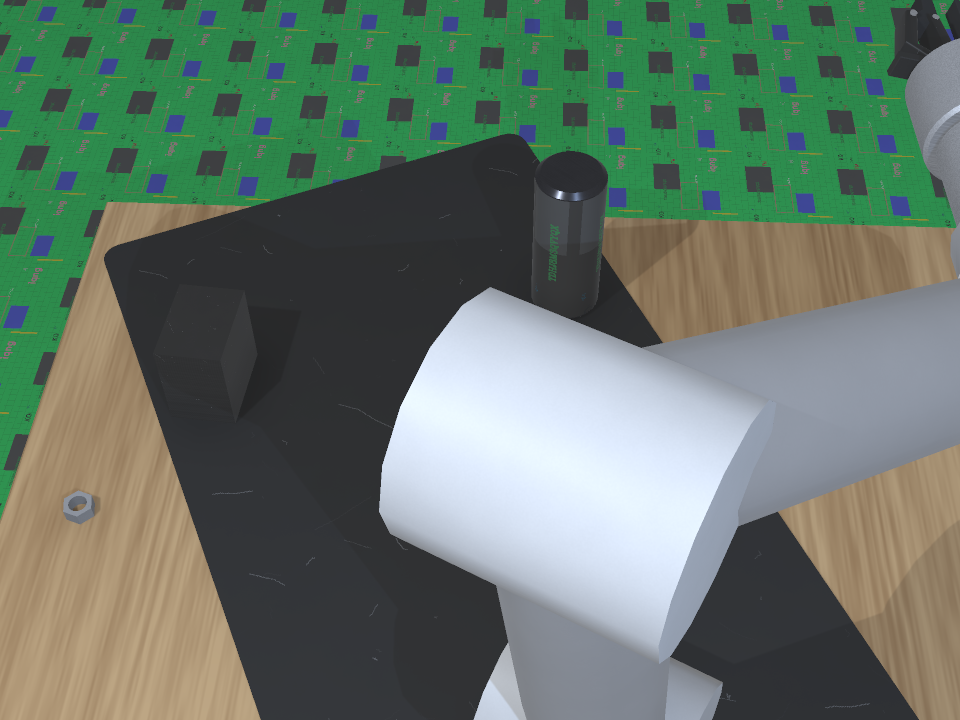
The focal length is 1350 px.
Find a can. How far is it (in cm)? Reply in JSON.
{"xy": [568, 232], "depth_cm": 98.5}
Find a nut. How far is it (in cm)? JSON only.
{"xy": [76, 501], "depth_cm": 95.2}
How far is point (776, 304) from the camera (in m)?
1.074
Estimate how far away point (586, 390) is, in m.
0.435
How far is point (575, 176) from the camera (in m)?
0.972
